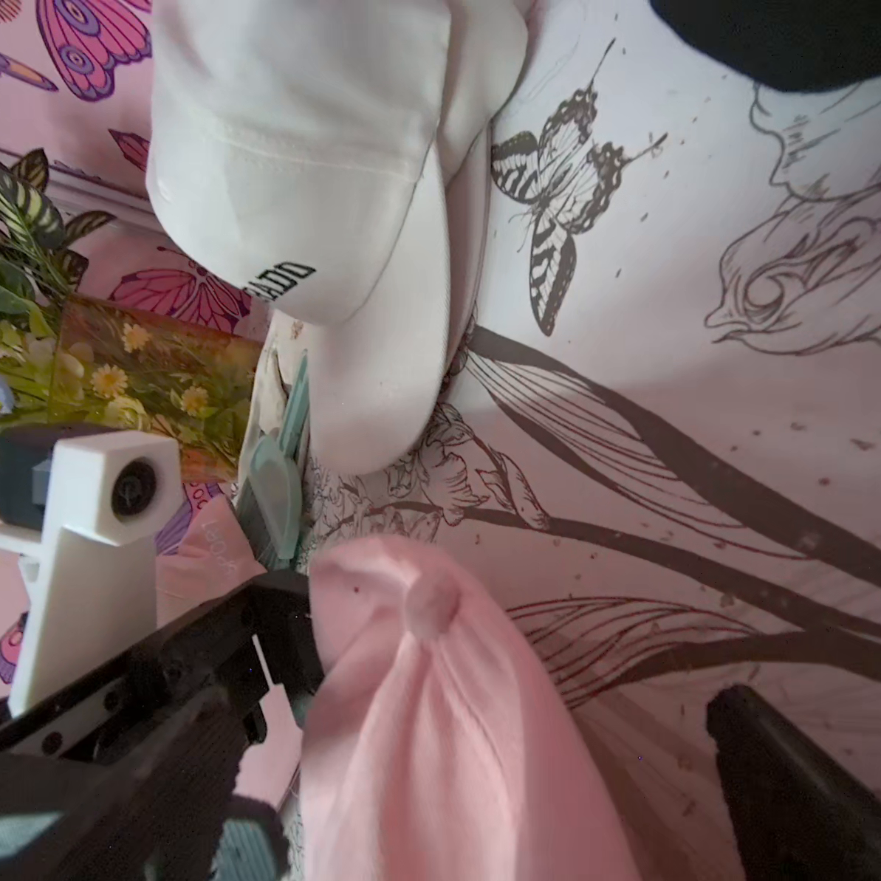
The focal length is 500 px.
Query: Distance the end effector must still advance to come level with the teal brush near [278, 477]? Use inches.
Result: ~10.6 inches
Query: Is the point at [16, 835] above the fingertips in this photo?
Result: no
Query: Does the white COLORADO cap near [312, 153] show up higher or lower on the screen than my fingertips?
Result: higher
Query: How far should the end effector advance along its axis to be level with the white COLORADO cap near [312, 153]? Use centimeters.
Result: ~13.4 centimeters
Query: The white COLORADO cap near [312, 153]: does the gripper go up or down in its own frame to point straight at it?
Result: up
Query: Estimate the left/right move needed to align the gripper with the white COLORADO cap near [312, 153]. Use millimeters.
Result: left: 57 millimeters
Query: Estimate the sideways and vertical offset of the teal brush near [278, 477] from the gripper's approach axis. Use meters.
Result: left: 0.152 meters; down: 0.112 meters
